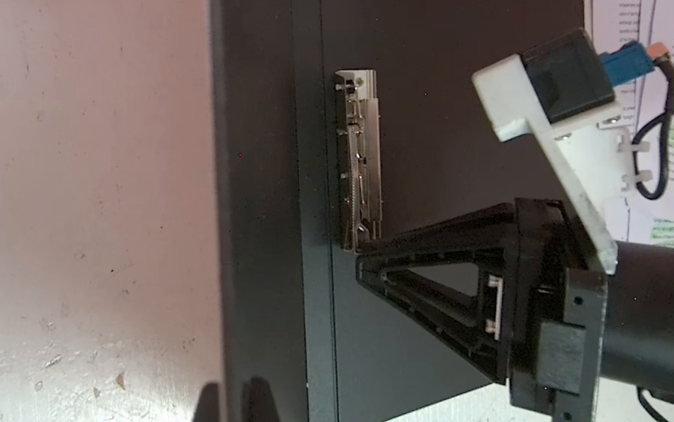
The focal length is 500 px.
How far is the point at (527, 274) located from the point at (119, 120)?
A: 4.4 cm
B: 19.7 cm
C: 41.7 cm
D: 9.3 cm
B: 19.7 cm
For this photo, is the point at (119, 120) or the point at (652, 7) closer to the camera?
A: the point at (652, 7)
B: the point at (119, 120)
B: the point at (119, 120)
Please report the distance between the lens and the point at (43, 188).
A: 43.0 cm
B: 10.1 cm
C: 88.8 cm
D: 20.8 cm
D: 20.8 cm
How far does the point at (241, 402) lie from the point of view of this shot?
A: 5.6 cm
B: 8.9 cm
B: 8.9 cm
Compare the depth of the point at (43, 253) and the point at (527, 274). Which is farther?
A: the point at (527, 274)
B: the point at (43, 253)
A: the point at (527, 274)
